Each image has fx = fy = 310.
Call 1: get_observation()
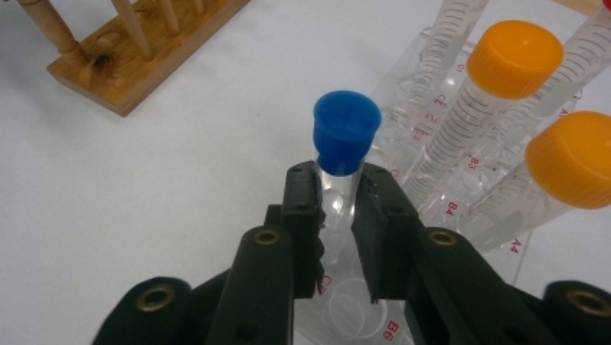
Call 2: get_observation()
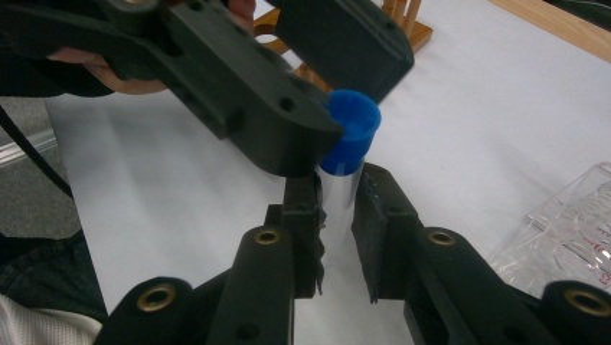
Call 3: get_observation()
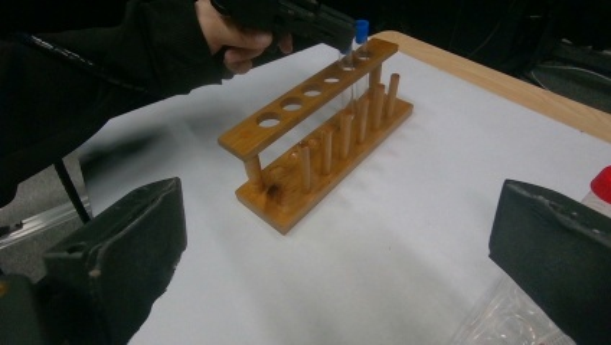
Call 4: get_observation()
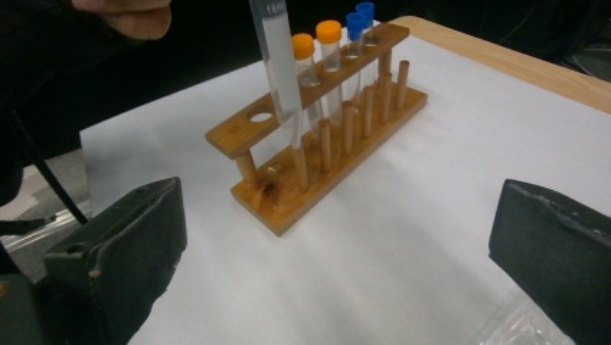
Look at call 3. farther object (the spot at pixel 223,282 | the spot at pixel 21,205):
the spot at pixel 21,205
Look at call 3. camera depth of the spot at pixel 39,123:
275mm
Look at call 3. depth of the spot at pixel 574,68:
1627mm
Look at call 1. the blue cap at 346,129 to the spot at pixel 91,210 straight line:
185mm
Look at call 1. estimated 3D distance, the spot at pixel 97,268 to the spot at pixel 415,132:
178mm
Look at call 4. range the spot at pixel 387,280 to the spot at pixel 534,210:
178mm
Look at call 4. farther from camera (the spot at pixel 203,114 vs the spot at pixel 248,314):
the spot at pixel 203,114
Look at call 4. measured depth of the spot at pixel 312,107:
294mm
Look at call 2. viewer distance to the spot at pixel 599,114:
286mm
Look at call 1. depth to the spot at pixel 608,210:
192mm
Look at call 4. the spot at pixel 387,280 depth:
232mm
